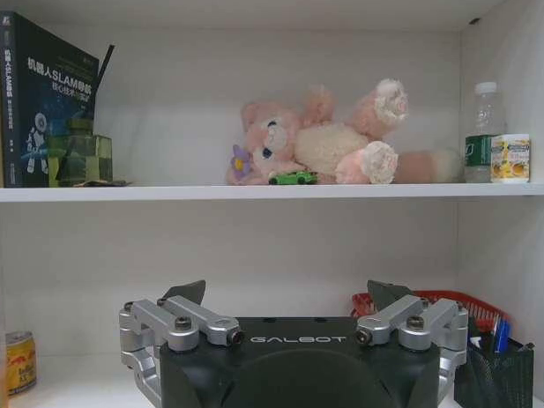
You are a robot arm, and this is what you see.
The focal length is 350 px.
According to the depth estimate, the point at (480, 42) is 677 millimeters from the camera.
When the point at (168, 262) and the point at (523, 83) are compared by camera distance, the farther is the point at (168, 262).
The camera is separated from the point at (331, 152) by 598 millimeters.
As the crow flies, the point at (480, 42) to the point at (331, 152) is 388 millimeters.
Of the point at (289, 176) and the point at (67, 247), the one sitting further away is the point at (67, 247).
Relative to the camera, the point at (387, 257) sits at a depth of 751 millimeters.
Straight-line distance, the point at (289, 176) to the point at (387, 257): 333 millimeters.
